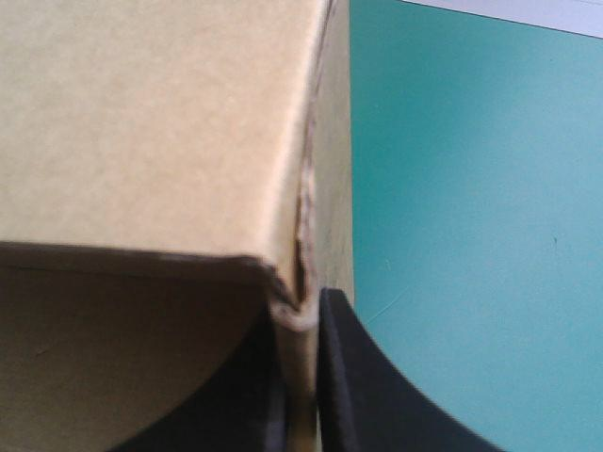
* **viewer distance to the surface at (432,47):** 0.387 meters
* **measured depth of the surface at (375,383):** 0.079 meters
* **true distance the surface at (375,383) to the surface at (315,380):** 0.023 meters
* **the surface at (240,392) depth value:** 0.075 meters
* **the surface at (596,203) z-depth:** 0.279 meters
* **lens-to-surface at (250,378) distance:** 0.079 meters
* **depth at the surface at (298,386):** 0.095 meters
* **the surface at (315,380) depth estimate:** 0.098 meters
